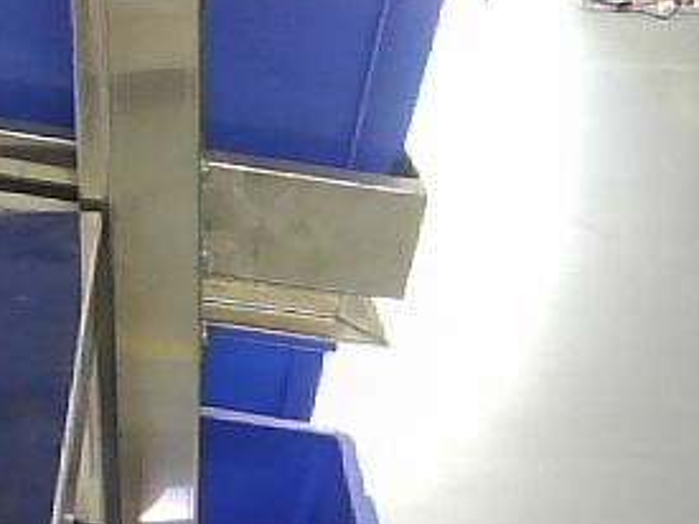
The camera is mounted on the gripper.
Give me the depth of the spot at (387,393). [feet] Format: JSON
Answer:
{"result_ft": 7.0}
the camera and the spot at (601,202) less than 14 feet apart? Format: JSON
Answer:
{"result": true}
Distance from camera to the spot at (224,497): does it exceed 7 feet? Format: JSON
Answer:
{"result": false}
